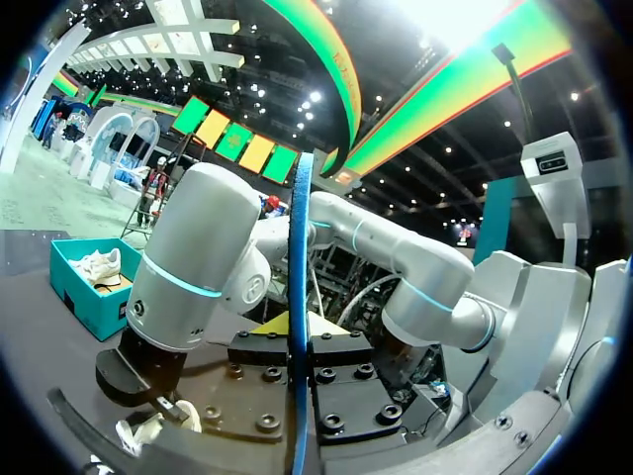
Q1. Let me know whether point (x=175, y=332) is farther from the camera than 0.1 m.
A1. Yep

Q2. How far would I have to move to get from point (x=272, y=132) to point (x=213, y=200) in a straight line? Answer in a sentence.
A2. The vector from point (x=272, y=132) to point (x=213, y=200) has a length of 7.35 m.

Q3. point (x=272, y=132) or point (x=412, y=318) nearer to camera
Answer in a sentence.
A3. Comparing point (x=272, y=132) and point (x=412, y=318), the smaller distance from the camera belongs to point (x=412, y=318).

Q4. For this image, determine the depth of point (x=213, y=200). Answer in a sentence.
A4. Point (x=213, y=200) lies at roughly 0.17 m from the camera.

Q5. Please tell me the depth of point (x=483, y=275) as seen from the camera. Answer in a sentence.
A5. In camera coordinates, point (x=483, y=275) has a depth of 0.40 m.

